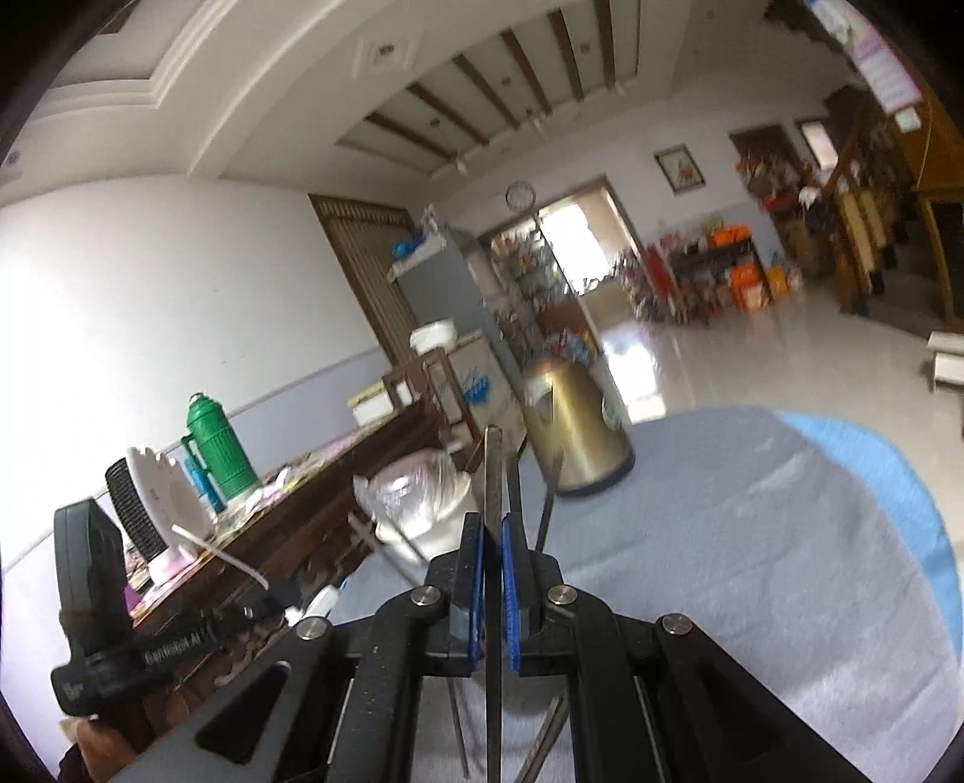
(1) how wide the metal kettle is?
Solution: 14.1 cm.
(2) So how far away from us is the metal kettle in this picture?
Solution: 54.2 cm.
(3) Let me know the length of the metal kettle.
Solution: 22.6 cm.
